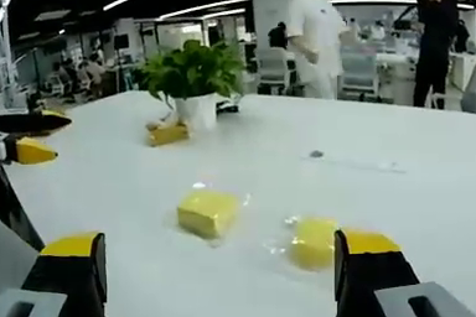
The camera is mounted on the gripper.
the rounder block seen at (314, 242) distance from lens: 324 mm
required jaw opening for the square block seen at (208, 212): 98 mm
